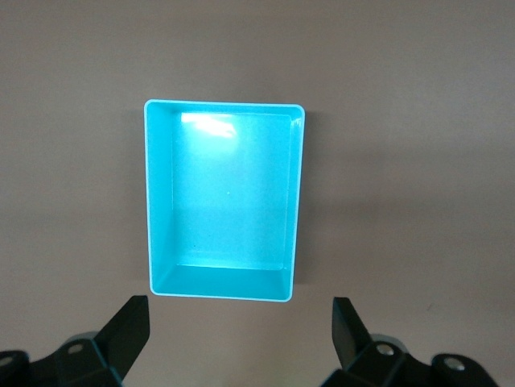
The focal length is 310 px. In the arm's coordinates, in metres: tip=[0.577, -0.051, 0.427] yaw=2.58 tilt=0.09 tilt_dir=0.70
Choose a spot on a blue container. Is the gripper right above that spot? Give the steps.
Blue container: at (224, 160)
Going straight down, the gripper lands at: (260, 190)
Gap right in the image: about -0.067 m
Gap up in the image: about 0.058 m
Image right, in the arm's axes = (cos(yaw), sin(yaw)) = (cos(2.58), sin(2.58)) = (-0.846, 0.533)
Image up, in the arm's axes = (-sin(yaw), cos(yaw)) = (-0.533, -0.846)
Move = gap right * image right + gap up * image up = -0.067 * (-0.846, 0.533) + 0.058 * (-0.533, -0.846) = (0.026, -0.085) m
New position = tip + move = (0.577, -0.051) + (0.026, -0.085) = (0.603, -0.136) m
Length of the move = sqrt(0.026^2 + (-0.085)^2) = 0.089 m
Lined up (within 0.02 m)? 0.089 >= 0.02, so no
